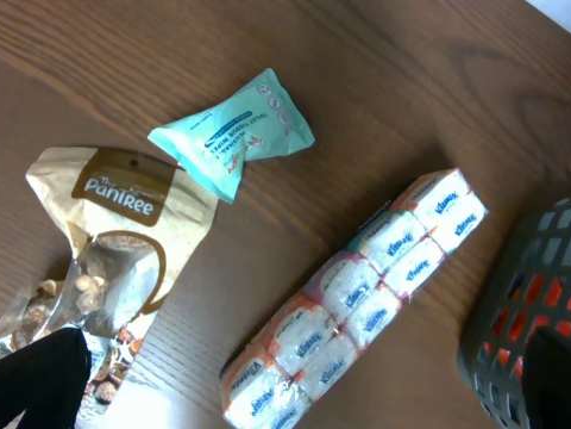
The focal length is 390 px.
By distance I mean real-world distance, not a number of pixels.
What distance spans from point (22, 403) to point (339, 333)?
0.260 m

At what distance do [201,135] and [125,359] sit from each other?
20.2 centimetres

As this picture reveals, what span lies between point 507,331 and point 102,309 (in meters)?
0.341

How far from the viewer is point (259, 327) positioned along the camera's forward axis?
0.364 metres

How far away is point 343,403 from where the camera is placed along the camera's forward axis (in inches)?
14.79

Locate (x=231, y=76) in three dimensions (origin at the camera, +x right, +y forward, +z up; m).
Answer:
(-0.052, 0.368, 0.131)

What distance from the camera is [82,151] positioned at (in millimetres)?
331

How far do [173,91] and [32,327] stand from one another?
0.750ft

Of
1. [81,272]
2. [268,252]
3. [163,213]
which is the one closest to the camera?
[81,272]

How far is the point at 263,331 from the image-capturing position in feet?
1.079

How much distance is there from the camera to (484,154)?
415 mm

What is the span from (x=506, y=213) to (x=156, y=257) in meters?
0.360

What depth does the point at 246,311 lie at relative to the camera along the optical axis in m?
0.362

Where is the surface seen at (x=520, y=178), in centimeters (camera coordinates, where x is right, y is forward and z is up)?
(25.3, 42.2, 3.9)

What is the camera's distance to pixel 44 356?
7.6 cm

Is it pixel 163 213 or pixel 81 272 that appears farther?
pixel 163 213

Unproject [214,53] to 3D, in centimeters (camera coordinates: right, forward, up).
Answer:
(-6.8, 36.6, 15.4)

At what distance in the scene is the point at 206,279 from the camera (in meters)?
0.356

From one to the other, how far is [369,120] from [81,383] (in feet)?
1.166

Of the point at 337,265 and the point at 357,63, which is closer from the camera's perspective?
the point at 337,265

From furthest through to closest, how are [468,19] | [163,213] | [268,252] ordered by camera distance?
[468,19] > [268,252] > [163,213]

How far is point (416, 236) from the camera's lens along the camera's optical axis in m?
0.319

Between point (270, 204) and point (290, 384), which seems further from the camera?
point (270, 204)
